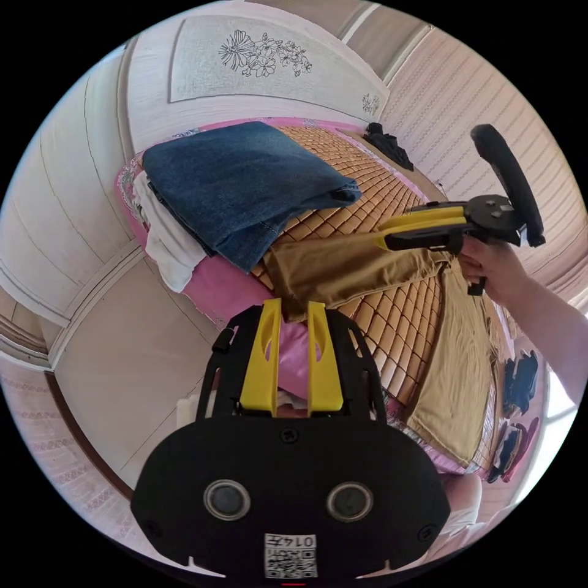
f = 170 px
In camera coordinates, the surface at column 212, row 176 has a depth of 155 mm.
The distance from the camera to the surface at column 248, row 397 is 61 mm.
The surface at column 386, row 359 lies at roughly 203 mm from the camera.
The vector from the surface at column 212, row 176 to the surface at column 386, row 359 has a length of 311 mm.
Of the two, the surface at column 373, row 213 and the surface at column 250, row 190, the one nearest the camera is the surface at column 250, row 190.
Out of the surface at column 150, row 219 and the surface at column 244, row 218, closest to the camera is the surface at column 244, row 218.
The distance of the surface at column 248, row 397 from the surface at column 250, row 190 is about 189 mm.
